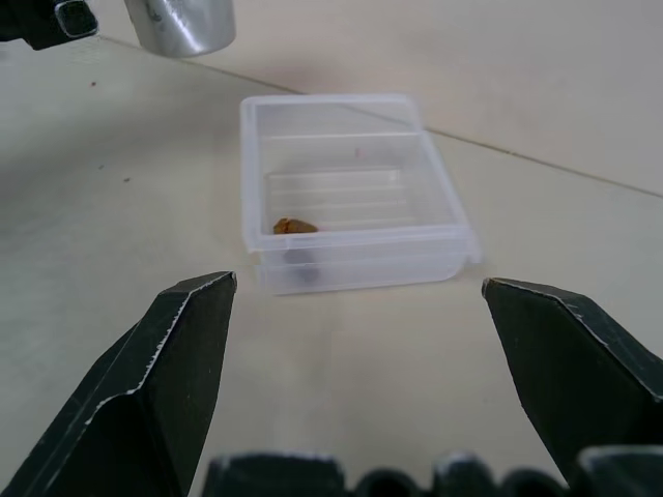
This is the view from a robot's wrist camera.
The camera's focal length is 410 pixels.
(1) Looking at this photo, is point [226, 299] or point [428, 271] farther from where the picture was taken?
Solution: point [428, 271]
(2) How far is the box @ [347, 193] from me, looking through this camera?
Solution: 9.4 inches
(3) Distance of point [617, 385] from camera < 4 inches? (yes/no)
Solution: yes
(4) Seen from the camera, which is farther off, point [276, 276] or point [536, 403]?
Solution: point [276, 276]
